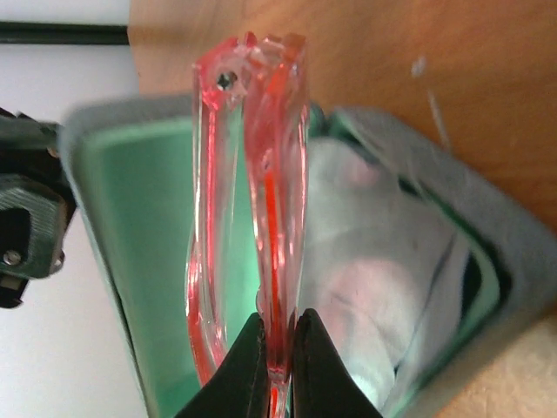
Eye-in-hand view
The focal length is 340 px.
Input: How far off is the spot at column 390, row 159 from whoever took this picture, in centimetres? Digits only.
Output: 9
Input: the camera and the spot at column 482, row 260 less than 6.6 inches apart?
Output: yes
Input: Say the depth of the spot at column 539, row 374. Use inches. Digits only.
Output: 3
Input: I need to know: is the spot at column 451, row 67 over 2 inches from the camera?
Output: yes
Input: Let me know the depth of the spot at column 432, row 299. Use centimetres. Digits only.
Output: 9
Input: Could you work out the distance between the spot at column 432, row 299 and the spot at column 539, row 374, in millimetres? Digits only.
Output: 26
